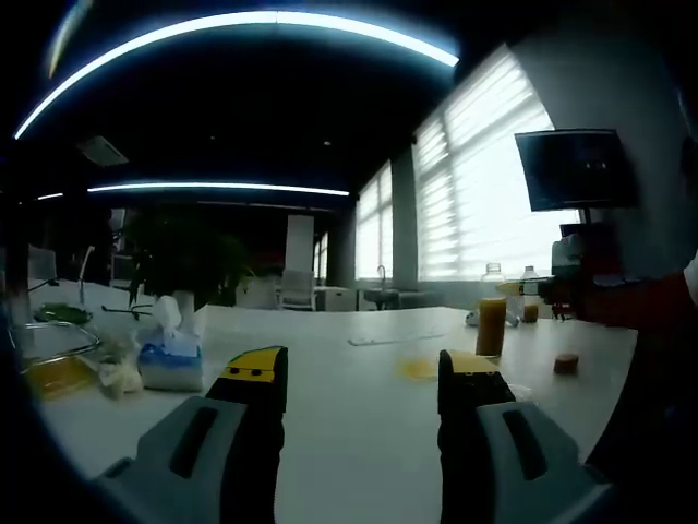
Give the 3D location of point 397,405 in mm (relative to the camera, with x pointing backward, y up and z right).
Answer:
(-288, -228, 61)

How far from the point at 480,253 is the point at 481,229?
18.9 cm

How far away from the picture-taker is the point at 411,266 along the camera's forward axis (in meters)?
2.60

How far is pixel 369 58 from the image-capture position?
1.79 metres

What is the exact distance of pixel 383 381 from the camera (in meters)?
0.39

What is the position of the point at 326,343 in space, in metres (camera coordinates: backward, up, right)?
(-0.656, -0.271, -0.091)

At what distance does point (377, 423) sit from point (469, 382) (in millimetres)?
240

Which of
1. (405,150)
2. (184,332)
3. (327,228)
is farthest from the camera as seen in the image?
(327,228)

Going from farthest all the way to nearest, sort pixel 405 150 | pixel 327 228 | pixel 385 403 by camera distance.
pixel 327 228 → pixel 405 150 → pixel 385 403

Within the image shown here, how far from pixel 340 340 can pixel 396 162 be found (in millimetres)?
2945

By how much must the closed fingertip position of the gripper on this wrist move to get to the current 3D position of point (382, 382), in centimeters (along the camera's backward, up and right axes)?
(-25.8, -19.2, 5.0)

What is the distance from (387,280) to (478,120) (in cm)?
231.7

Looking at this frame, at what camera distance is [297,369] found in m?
0.43

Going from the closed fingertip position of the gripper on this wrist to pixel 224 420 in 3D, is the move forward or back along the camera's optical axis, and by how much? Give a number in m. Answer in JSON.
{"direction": "back", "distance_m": 0.074}

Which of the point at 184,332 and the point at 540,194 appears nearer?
the point at 184,332

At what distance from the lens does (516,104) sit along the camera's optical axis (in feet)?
3.77

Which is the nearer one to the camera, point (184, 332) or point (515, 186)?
point (184, 332)

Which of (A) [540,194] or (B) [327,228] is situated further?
(B) [327,228]

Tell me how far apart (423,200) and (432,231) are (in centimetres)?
40.1

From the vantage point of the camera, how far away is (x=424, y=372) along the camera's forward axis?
415 mm

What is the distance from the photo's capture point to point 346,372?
0.43 metres

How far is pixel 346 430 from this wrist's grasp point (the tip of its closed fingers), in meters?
0.19

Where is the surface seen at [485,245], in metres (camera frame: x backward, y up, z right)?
(-1.571, 0.061, 0.985)

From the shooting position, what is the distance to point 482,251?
1.60m

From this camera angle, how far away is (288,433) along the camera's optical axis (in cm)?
20.2

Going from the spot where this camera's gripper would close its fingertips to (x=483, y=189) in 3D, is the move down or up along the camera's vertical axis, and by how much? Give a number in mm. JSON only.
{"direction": "up", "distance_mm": 558}

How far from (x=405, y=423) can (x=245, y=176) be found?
4520mm
